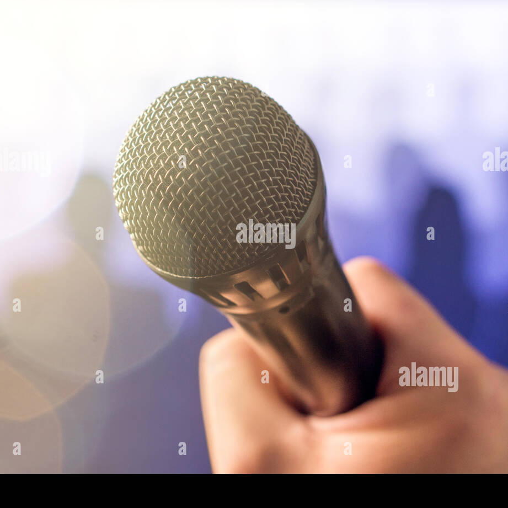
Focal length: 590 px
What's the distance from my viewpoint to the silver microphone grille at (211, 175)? ~14.1 cm
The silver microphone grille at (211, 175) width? ~5.0 cm
